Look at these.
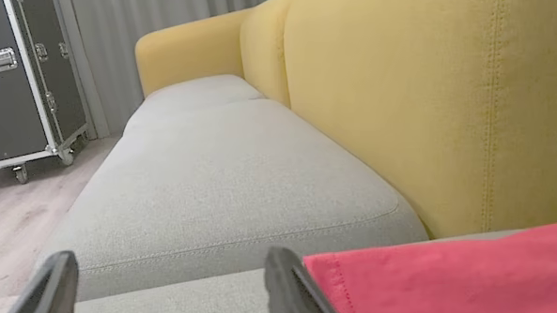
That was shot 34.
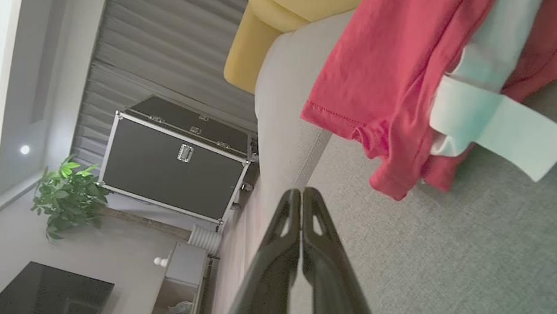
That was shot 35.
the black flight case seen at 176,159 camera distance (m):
2.70
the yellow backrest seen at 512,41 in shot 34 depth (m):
0.55
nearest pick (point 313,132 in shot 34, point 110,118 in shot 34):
point 313,132 in shot 34
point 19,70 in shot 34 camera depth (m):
2.32
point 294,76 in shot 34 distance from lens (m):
1.52
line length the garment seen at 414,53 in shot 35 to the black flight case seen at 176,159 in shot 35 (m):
2.71
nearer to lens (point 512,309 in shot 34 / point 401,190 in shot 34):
point 512,309 in shot 34
